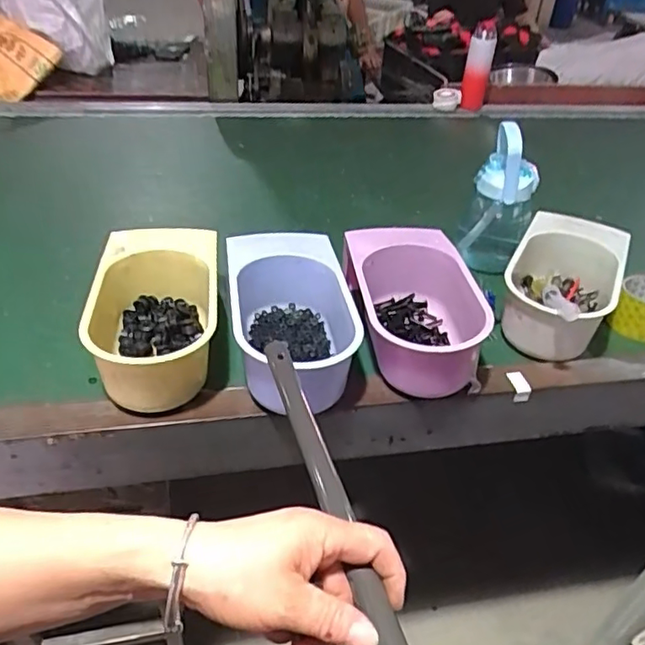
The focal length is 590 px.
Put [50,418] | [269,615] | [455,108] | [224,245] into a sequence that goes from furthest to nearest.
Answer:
[455,108], [224,245], [50,418], [269,615]

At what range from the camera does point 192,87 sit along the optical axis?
110.1 cm

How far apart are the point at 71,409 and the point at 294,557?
387 mm

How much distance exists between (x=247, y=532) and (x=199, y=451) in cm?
34.5

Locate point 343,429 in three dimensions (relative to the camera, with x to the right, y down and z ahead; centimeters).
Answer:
(2.5, 12.5, 69.3)

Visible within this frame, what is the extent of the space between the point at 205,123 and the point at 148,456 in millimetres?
659

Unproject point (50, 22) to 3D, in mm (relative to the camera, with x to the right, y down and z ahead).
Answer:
(-484, -535, 1048)

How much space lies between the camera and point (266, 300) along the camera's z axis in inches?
29.33

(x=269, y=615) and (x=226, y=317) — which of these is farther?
(x=226, y=317)

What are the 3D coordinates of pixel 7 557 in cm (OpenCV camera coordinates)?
(-16.9, 12.6, 31.7)

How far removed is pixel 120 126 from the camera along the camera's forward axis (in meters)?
1.014

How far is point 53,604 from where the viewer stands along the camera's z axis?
12.63 inches

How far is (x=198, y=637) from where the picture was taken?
1067mm

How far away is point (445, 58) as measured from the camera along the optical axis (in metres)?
1.573

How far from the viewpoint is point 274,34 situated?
3.769 ft

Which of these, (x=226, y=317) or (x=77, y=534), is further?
(x=226, y=317)

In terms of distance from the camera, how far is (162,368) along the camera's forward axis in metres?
0.568

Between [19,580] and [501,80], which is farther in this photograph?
[501,80]

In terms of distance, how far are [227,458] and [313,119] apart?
0.744 metres

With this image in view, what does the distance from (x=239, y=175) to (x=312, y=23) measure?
1.346ft

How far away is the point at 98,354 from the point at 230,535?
0.306 metres

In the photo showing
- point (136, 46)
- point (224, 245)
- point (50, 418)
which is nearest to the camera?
point (50, 418)

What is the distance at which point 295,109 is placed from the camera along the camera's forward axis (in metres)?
1.169
